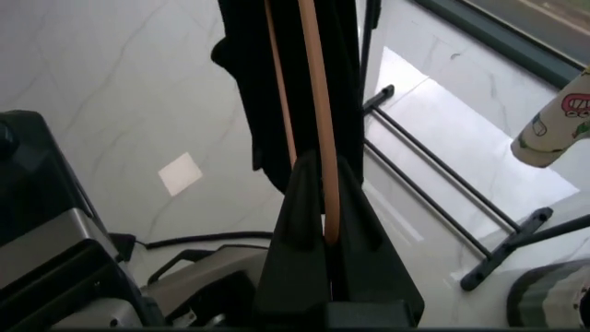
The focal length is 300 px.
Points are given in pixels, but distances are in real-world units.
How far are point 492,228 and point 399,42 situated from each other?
0.851m

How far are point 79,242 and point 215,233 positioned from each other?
0.750m

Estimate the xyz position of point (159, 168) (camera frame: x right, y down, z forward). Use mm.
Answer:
(-536, 15, 1186)

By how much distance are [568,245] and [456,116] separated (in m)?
0.534

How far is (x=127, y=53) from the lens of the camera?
1.506 m

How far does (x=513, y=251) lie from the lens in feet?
2.862

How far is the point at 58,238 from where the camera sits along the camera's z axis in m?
0.326

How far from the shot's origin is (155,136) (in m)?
1.257

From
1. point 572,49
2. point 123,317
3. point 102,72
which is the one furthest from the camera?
point 102,72

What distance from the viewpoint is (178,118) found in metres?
1.294

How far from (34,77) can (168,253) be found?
1245mm

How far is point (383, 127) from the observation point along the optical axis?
1.179 m

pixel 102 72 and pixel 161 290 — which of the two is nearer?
pixel 161 290

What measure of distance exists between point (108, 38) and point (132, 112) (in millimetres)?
571

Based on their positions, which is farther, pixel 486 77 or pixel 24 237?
pixel 486 77

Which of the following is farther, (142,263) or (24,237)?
(142,263)

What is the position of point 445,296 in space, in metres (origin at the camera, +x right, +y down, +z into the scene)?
(0.468, 0.409, 0.914)

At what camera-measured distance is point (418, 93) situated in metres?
1.200

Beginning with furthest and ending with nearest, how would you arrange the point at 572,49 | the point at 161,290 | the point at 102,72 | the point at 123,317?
the point at 102,72, the point at 572,49, the point at 161,290, the point at 123,317

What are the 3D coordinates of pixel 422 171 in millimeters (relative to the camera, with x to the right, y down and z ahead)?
(463, 27, 1075)

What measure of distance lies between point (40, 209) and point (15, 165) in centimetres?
6.7

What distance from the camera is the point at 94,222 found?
360 millimetres

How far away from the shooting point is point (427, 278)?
3.100 feet
